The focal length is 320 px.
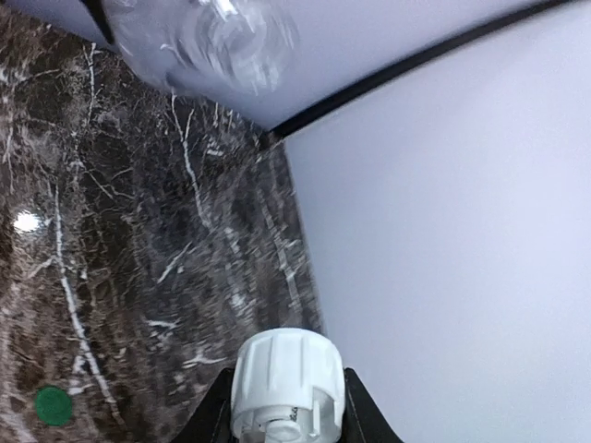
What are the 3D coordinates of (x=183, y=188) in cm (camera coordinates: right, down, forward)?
(-15.7, -5.1, 46.1)

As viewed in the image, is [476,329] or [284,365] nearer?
[284,365]

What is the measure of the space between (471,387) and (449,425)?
9.5 cm

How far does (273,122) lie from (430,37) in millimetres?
448

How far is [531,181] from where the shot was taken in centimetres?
47.2

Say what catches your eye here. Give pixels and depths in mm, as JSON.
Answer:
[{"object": "white cap", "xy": [287, 375], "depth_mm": 73}]

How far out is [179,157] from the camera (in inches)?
18.68

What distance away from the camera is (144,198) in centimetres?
39.7

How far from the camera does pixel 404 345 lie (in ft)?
1.878

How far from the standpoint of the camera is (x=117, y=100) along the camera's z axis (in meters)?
0.400

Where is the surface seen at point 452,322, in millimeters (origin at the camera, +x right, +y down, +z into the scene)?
(315, 191, 527)

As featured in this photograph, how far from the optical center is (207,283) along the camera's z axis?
440 mm

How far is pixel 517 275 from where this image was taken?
1.536 feet

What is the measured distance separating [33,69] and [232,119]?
1.338 feet

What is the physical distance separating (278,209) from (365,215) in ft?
0.614

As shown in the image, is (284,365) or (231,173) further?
(231,173)

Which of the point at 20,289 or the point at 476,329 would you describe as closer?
the point at 20,289

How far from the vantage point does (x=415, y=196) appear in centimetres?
61.1
